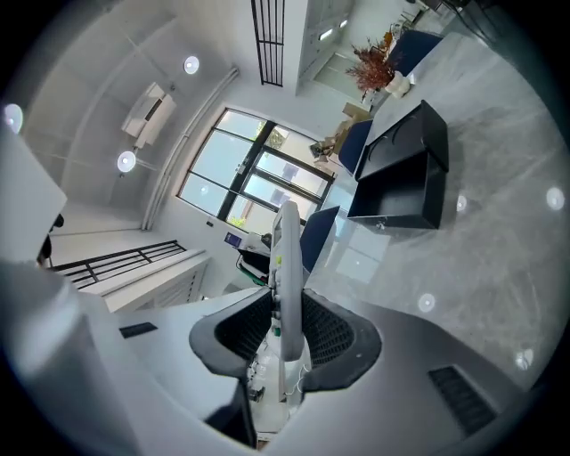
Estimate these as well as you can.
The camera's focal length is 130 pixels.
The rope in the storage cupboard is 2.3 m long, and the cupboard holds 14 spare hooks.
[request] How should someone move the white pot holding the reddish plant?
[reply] Hold the pot steadily with a firm grip and keep it upright so the plant doesn't tip out.
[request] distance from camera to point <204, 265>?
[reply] Approx. 3.70 m.
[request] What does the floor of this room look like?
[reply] It is a shiny, grey floor that reflects the lights.
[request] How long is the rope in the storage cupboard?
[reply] The rope in the storage cupboard is 2.3 m long.
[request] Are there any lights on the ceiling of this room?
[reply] Yes, there are.
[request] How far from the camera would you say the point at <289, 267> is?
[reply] Approx. 0.10 m.
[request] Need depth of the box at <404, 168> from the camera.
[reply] Approx. 0.20 m.
